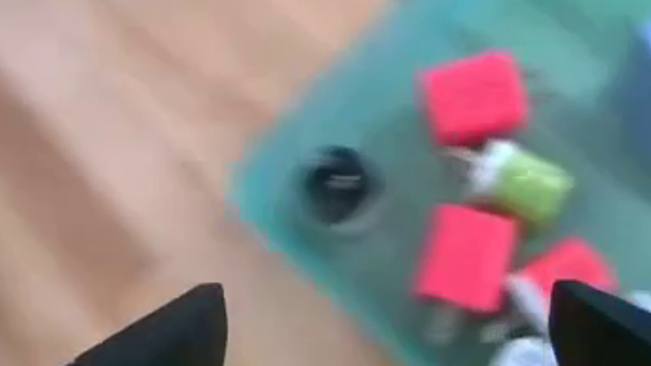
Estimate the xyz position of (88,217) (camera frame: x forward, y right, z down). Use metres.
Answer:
(0.298, -0.114, 0.017)

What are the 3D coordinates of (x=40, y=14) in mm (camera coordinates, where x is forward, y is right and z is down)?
(333, -152, -90)

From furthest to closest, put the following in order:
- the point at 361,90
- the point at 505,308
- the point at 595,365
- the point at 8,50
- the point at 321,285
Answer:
the point at 8,50
the point at 361,90
the point at 321,285
the point at 505,308
the point at 595,365

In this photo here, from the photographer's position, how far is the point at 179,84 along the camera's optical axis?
0.311 metres

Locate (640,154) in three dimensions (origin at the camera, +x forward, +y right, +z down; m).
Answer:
(0.271, 0.142, -0.013)

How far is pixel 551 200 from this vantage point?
24.7 cm

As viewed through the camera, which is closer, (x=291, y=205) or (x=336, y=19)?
(x=291, y=205)

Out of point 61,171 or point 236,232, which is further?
point 61,171

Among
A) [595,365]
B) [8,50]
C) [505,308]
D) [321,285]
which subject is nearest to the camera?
[595,365]

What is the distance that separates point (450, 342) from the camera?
0.858 ft

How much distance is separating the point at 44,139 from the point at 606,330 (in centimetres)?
29.4

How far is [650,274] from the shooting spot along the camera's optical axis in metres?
0.258

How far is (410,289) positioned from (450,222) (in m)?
0.042

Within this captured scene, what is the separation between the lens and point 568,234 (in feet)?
0.874

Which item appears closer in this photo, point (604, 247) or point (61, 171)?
point (604, 247)

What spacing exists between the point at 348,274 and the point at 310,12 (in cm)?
13.4

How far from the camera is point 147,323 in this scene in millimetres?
86

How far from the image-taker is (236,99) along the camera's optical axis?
0.305 m

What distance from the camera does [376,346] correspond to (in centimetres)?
26.5

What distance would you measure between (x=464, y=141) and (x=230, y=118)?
0.376ft

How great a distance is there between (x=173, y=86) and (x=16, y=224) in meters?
0.102

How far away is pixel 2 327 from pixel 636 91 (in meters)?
0.305

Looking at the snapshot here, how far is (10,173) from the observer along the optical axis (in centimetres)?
31.0
